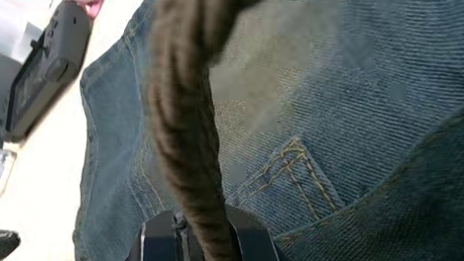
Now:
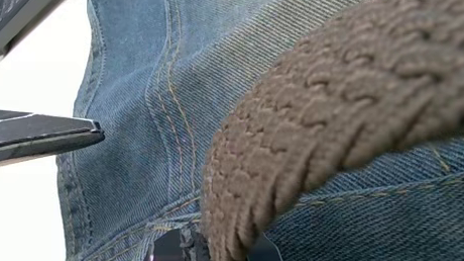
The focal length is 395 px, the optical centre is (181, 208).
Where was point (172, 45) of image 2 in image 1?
[144, 131]
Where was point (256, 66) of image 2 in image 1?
hidden
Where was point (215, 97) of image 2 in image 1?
hidden
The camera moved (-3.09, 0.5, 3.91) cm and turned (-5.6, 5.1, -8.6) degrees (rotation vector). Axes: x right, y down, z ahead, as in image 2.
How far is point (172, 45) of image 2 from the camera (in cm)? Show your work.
In image 1: (144, 131)
Lens distortion: small
With the camera's turn undone = (144, 131) rotated by (5.6, -5.1, 8.6) degrees = (122, 81)
Shift in x = 122 - 172 = -50 px
Pixels from centre = 122 - 181 = -59 px
Depth = (focal length * move right - pixels from centre * move ahead) / shift = (395 * (-3.09) - (-59) * 3.91) / (-50) = (-1220.55 - (-230.69)) / (-50) = -989.86 / (-50) = 19.8 cm
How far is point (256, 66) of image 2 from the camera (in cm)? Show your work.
In image 1: hidden, so can't triangulate
Estimated depth ~ 15.0 cm
